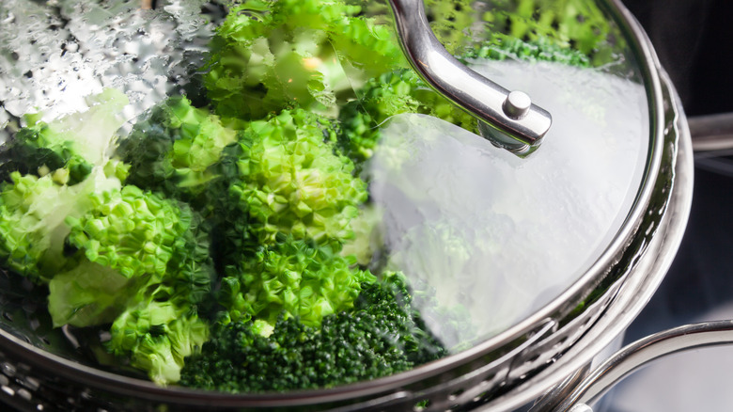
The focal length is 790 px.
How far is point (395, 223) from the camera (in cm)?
22.8
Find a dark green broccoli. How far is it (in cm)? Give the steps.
Location: (317, 347)
Edge pixels: (181, 373), (424, 328)
Apparent span = sqrt((424 - 181)^2 + (373 - 328)^2) = 247 px
True span ≈ 6.5 cm
Depth = focal length * true span / apparent span = 790 * 6.5 / 247 = 20.8 cm
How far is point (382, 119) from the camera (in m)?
0.238
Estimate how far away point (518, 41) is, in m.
0.261
